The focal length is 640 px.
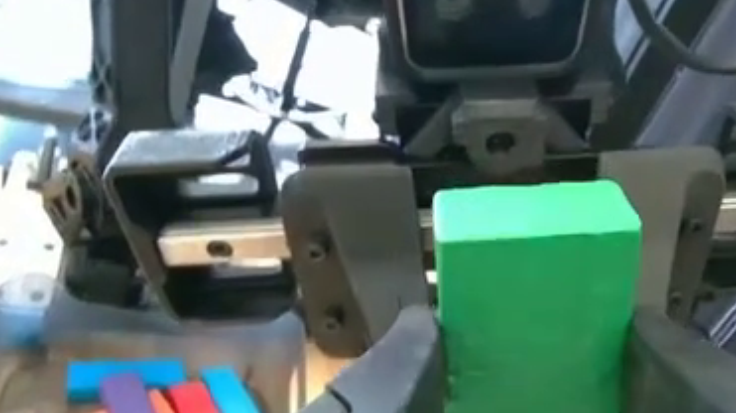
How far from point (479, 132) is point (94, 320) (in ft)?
1.478

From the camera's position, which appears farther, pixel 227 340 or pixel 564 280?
pixel 227 340

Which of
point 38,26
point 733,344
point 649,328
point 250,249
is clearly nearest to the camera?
point 649,328

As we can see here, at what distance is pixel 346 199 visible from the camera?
146 mm

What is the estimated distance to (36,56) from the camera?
2156 mm

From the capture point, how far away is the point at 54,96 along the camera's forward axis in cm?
204.8

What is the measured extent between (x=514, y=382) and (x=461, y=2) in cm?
8.9

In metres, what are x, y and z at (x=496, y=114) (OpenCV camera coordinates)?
(0.032, -0.023, 0.157)

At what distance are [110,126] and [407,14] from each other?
350 millimetres

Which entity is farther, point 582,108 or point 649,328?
point 582,108

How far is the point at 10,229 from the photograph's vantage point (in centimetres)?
56.9

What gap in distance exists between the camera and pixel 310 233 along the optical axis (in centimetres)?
15.3

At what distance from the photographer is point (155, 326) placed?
0.544m

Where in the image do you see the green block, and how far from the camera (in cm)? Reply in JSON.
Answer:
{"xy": [536, 342], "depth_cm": 9.6}

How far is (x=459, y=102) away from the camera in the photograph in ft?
0.528

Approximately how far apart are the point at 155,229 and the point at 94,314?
0.395 metres

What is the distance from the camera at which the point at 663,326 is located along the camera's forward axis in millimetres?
88

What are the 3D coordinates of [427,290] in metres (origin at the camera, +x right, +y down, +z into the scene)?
(0.014, 0.019, 0.145)
